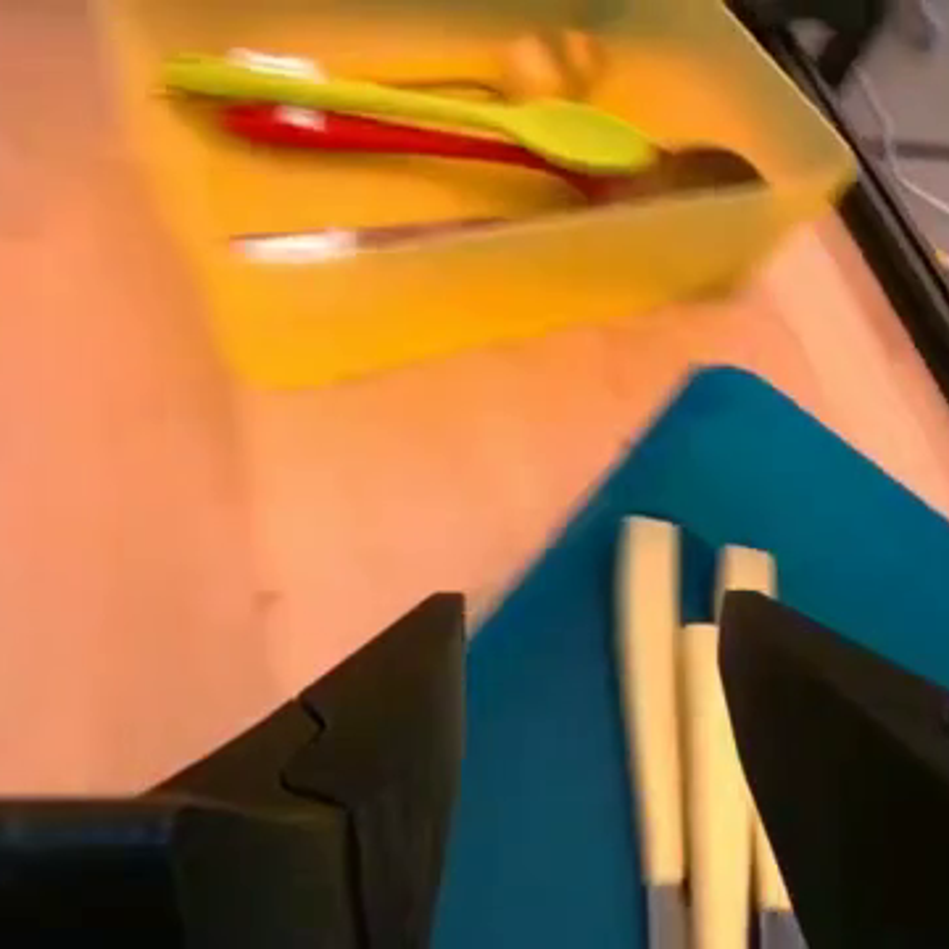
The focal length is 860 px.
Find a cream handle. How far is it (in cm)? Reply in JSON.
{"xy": [647, 583], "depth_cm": 26.8}
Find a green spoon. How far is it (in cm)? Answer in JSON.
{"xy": [583, 141], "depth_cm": 35.1}
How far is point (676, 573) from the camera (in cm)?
28.2
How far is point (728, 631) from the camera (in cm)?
10.3
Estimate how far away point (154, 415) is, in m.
0.269
